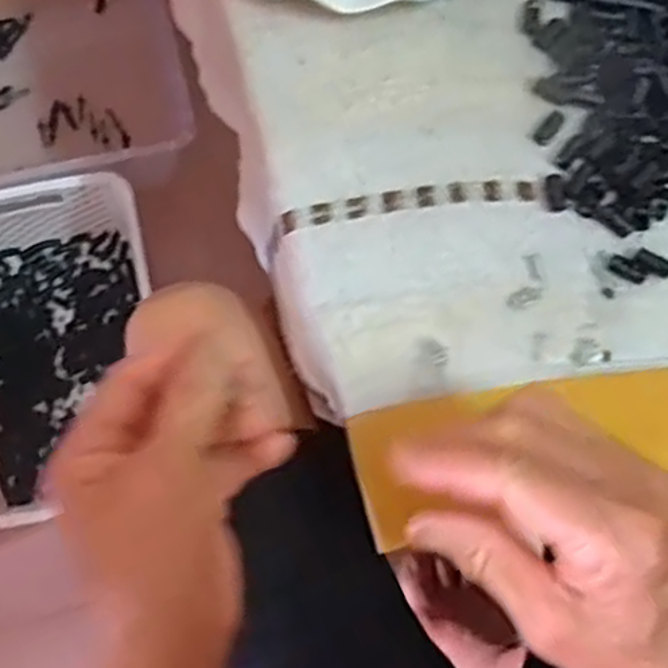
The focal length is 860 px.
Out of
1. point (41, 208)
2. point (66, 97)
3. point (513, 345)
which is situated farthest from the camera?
point (66, 97)

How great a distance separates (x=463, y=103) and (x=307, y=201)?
10.0 cm

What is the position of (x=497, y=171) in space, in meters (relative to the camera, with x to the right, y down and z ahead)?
(0.083, -0.083, 0.437)

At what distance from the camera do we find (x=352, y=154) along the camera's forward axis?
433 millimetres

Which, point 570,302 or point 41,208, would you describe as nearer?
point 570,302

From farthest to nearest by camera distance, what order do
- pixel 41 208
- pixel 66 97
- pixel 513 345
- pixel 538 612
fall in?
pixel 66 97 → pixel 41 208 → pixel 513 345 → pixel 538 612

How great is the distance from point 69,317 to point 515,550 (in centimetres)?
66.6

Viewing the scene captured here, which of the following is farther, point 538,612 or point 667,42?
point 667,42

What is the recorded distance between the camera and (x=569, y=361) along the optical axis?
1.375 feet

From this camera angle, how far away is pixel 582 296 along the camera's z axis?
42.6 centimetres

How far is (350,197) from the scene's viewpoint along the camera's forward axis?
1.407 ft

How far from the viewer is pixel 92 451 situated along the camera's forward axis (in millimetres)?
333

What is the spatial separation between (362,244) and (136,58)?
1.982 feet

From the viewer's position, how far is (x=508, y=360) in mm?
413

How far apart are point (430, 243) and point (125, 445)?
18.0 cm

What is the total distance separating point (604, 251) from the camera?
431 millimetres

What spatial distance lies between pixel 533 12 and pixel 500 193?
106 mm

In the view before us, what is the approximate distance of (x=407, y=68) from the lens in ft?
1.458

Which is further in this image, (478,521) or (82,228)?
(82,228)

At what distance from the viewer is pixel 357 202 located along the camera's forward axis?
42.6 centimetres

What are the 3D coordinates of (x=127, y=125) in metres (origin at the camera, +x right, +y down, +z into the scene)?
(-0.232, -0.234, 0.934)

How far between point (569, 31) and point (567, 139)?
0.205 feet

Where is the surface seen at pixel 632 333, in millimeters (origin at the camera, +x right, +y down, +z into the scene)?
(142, -1, 424)
